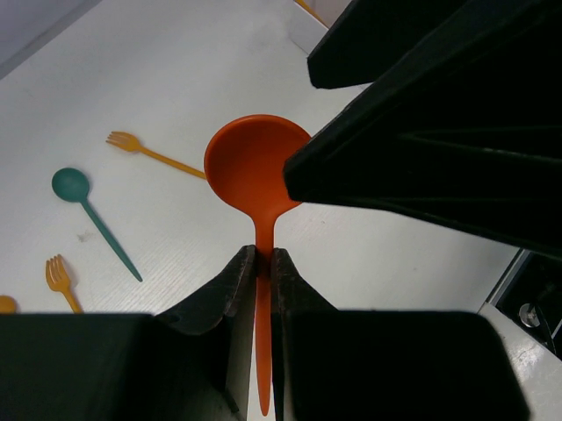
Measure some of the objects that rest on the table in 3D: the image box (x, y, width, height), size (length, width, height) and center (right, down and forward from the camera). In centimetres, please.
- green spoon: [52, 168, 90, 114]; [16.4, 3.9, 1.8]; [-22.5, 1.4, 42.1] cm

